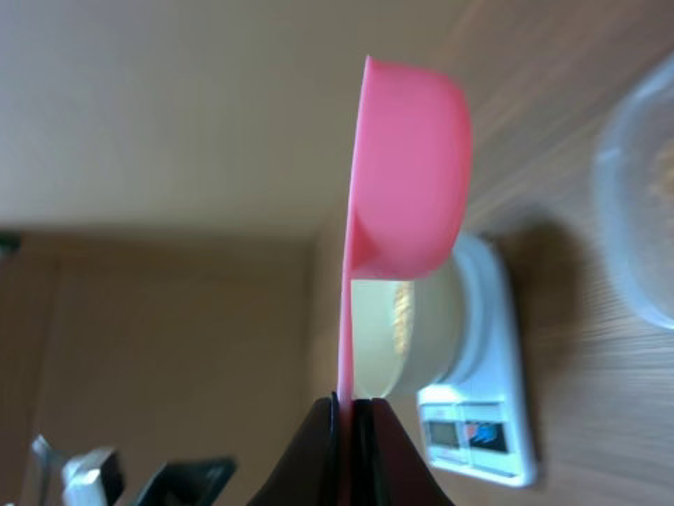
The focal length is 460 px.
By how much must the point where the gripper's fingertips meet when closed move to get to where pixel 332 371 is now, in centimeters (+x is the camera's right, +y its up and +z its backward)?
(-1.2, -20.2, -81.3)

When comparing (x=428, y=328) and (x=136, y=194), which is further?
(x=136, y=194)

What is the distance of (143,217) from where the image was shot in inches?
41.47

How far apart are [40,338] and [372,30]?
99.7 cm

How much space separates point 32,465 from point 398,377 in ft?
3.310

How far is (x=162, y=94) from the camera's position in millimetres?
660

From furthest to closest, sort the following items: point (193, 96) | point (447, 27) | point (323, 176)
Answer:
1. point (323, 176)
2. point (193, 96)
3. point (447, 27)

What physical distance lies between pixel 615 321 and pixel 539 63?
8.70 inches

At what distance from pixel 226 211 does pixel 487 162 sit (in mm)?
706

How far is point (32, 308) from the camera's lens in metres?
1.068

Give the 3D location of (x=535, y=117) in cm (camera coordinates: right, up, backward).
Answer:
(16.6, 11.3, -37.2)

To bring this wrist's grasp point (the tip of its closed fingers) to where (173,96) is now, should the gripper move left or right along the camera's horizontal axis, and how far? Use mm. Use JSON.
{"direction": "left", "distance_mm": 238}

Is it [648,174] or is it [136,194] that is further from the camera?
[136,194]

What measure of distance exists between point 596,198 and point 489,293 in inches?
4.43

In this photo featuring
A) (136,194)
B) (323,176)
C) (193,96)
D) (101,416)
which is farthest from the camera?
(101,416)

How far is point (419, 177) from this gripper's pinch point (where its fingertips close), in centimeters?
6.3

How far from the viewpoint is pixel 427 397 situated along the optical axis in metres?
0.467

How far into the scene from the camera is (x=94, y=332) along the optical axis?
107.9 cm

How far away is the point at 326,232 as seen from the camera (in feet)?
3.448

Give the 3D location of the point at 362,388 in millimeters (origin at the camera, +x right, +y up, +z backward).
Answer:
(25, -129, -432)

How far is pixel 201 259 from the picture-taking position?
1.165 metres

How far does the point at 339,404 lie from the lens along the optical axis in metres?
0.086

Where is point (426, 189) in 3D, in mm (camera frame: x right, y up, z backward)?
(24, 17, -121)

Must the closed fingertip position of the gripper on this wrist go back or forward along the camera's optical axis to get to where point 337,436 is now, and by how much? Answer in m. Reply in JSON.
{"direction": "back", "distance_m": 0.019}

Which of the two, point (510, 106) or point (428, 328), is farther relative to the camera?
point (510, 106)

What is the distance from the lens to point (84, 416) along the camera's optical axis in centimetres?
103.0

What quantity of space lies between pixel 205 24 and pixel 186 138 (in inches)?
10.01
